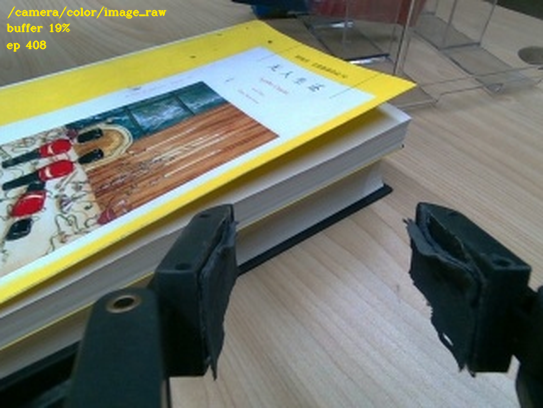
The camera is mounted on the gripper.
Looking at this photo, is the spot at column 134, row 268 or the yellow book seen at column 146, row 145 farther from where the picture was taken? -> The yellow book seen at column 146, row 145 is the more distant one.
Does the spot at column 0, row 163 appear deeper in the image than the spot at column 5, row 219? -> yes
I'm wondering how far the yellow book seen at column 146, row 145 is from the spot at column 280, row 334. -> Around 10.0 centimeters, point to point.
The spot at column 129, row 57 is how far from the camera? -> It's 22.4 centimeters away.
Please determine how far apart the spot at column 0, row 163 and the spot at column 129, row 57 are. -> 10.0 centimeters or so.
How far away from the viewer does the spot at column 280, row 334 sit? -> Roughly 16.1 centimeters.
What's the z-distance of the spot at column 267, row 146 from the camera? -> The depth is 14.8 centimeters.
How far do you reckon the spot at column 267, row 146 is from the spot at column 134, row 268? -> Close to 6.7 centimeters.
